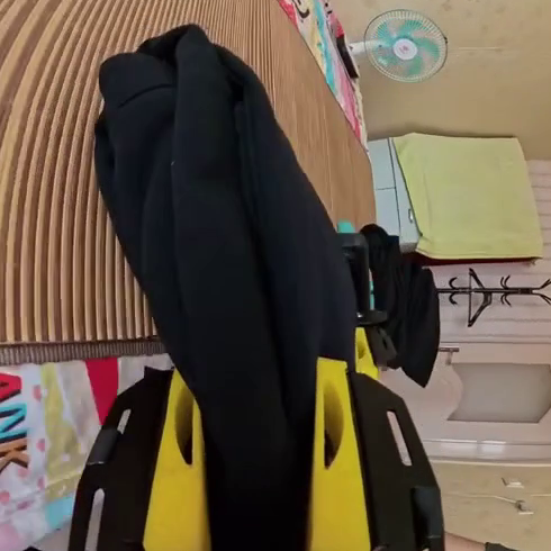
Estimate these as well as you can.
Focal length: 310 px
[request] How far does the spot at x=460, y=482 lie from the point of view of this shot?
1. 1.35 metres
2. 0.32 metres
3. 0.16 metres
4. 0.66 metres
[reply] 1
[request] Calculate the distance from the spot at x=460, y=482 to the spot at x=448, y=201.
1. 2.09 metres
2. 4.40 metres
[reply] 1
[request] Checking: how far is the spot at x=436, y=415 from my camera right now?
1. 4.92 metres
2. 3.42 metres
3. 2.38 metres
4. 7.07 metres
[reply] 3
